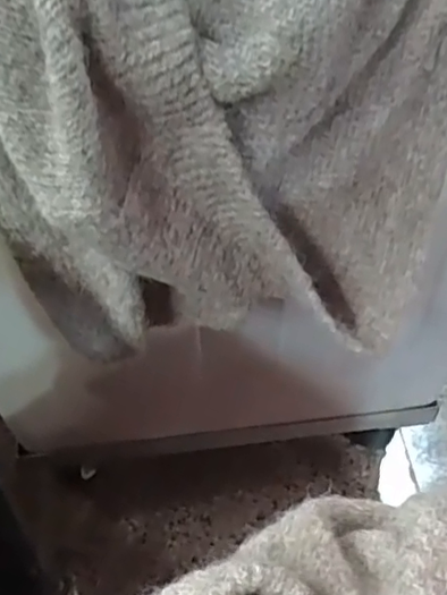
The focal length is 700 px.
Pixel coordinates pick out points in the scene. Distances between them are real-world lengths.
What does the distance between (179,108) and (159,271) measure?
112mm

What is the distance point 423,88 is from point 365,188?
82 millimetres

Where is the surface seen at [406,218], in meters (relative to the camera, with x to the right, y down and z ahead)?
(0.145, -0.058, 0.564)

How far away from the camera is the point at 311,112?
1.593ft

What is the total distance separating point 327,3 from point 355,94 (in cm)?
9.0

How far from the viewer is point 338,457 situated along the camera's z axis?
3.676 feet

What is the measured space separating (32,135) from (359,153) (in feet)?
0.757

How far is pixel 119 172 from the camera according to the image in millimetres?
470

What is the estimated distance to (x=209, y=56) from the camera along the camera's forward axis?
452 mm

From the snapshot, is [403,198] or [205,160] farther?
[403,198]

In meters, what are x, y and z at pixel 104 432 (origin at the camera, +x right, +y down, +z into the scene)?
(-0.151, 0.175, 0.882)

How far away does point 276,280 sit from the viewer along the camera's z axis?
584mm

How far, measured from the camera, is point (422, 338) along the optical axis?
2.891 feet

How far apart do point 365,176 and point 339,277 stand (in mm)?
91

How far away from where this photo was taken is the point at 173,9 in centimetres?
43.8

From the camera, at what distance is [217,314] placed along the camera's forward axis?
63.3cm

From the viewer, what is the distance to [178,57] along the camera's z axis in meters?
0.442

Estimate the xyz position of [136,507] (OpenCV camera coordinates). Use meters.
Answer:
(-0.143, 0.348, 1.117)

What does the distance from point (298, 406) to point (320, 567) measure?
1.980ft
